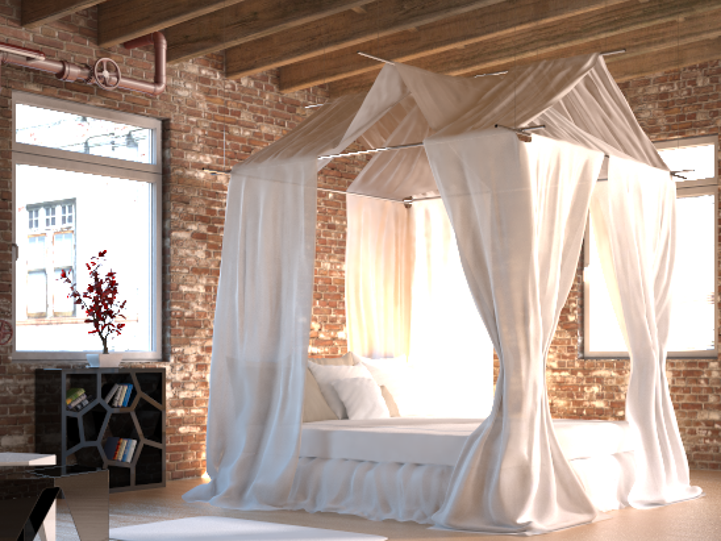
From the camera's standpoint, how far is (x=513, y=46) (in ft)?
29.3

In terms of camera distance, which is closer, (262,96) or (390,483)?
(390,483)

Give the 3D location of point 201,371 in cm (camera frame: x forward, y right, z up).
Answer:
(898, -120, -78)

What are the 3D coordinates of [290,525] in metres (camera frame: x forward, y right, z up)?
(6.20, -0.37, -1.37)

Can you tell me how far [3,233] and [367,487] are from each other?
3028mm

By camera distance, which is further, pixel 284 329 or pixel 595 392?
pixel 595 392

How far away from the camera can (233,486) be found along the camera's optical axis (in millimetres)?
7058

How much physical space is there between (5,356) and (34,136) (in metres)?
1.51

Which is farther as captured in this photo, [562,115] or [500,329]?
[562,115]

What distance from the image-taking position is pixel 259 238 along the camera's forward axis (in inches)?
285

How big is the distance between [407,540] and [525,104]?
8.14 ft

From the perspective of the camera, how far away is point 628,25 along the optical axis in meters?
8.29

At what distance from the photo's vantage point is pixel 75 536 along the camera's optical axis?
603 centimetres

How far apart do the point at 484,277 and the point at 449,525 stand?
1357 mm

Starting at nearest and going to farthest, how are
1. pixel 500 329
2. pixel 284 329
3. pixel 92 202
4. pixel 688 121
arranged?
pixel 500 329 < pixel 284 329 < pixel 92 202 < pixel 688 121

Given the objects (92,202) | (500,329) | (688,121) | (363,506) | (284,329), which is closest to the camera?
(500,329)

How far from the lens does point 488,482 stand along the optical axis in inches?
235

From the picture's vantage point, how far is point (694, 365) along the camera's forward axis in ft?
29.8

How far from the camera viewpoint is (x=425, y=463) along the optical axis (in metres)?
6.42

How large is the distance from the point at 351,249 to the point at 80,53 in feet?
7.50

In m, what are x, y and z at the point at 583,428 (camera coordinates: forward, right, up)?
(6.75, 1.32, -0.93)

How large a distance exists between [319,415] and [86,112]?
2.76m

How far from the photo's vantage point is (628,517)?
6334mm
